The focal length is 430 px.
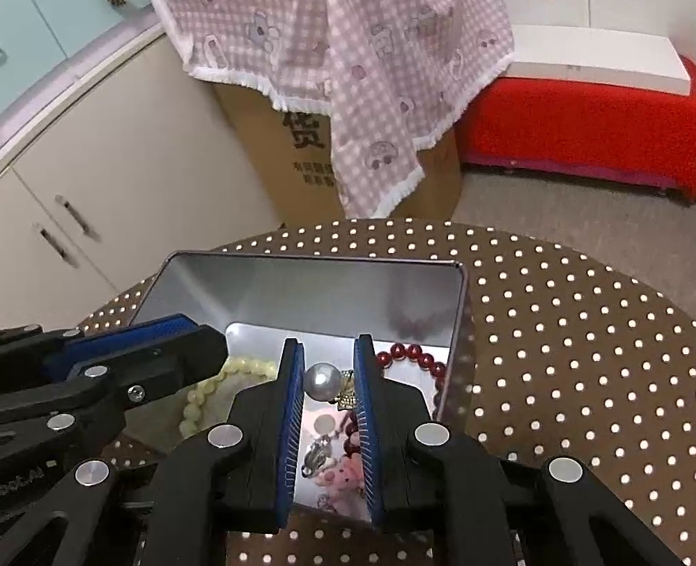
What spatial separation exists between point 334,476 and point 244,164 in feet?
3.43

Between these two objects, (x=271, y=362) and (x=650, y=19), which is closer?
(x=271, y=362)

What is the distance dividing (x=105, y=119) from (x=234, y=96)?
12.62 inches

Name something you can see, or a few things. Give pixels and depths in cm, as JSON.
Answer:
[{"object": "pearl earring", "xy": [322, 380], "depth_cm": 12.4}]

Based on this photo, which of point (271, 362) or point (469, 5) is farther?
point (469, 5)

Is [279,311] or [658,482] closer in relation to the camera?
[658,482]

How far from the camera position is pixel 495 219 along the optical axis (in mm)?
1192

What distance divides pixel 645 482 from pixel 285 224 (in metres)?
1.22

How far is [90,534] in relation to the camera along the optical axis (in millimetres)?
51

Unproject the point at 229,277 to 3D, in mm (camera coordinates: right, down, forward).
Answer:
(-57, -3, 204)

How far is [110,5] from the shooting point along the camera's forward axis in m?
0.72

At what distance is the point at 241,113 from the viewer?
0.97m

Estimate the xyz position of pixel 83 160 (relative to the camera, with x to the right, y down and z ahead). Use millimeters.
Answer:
(-522, -235, 710)

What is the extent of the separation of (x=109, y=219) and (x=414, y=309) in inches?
32.30

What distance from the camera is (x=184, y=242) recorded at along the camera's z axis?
99.3 centimetres

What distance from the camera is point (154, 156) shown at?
857 mm

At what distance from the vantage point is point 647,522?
12.4 cm

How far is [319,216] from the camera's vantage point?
117.2 cm
